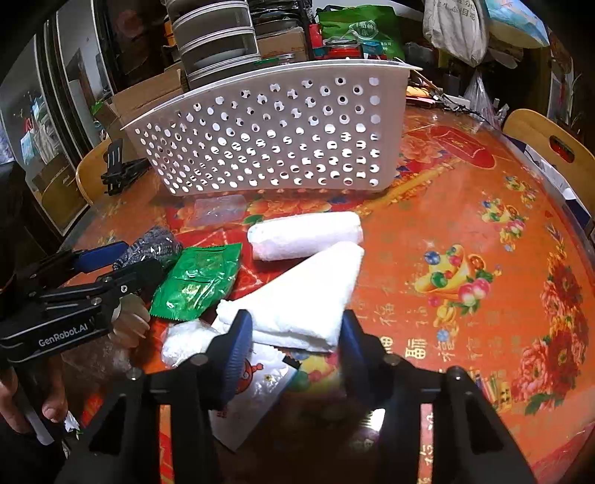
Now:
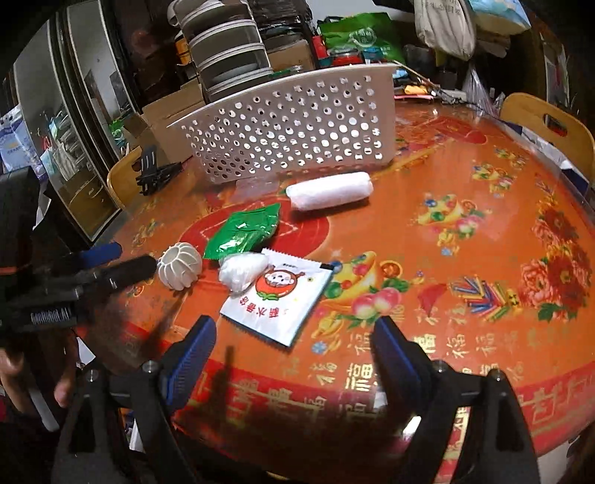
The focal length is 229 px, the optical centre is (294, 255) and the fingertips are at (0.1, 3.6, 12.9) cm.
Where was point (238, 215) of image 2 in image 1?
[193, 253]
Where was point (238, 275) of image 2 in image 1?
[181, 361]
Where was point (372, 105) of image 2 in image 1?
[374, 117]
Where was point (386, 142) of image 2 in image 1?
[385, 165]
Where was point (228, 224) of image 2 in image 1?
[179, 267]
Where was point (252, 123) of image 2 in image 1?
[214, 129]
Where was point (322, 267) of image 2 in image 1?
[285, 361]
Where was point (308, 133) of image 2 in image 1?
[286, 146]
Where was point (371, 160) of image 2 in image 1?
[364, 186]
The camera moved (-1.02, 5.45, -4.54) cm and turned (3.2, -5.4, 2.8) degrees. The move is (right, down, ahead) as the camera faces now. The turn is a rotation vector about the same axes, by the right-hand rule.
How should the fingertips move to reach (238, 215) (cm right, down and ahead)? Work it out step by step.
In image 1: (193, 253)
Lens distortion: small
Corrected for the turn = (193, 253) rotated by (-3.2, 5.4, -2.8) degrees = (218, 270)
Parallax in y = 270 - 215 = 55 px
Pixels from centre = 270 - 255 = 15 px
Depth = (focal length * move down - pixels from centre * move ahead) / parallax = (229 * 5.45 - 15 * (-4.54)) / 55 = (1248.05 - (-68.1)) / 55 = 1316.15 / 55 = 23.9 cm
Right of the camera ~ -6.0 cm
Down from the camera ~ -4.3 cm
Offset = (right, down, depth) - fingertips = (-6.0, -4.3, 23.9) - (0.1, 3.6, 12.9) = (-6.1, -7.9, 11.0) cm
If I closed now, would that point be between the fingertips? no
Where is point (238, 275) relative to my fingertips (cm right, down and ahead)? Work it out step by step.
In image 1: (181, 361)
Lens distortion: too large to triangulate
Depth ~ 15.7 cm
Right of the camera ~ -4.0 cm
Down from the camera ~ 1.4 cm
Offset = (right, down, depth) - fingertips = (-4.0, 1.4, 15.7) - (0.1, 3.6, 12.9) = (-4.1, -2.2, 2.8) cm
If I closed now, would that point be between the fingertips? no
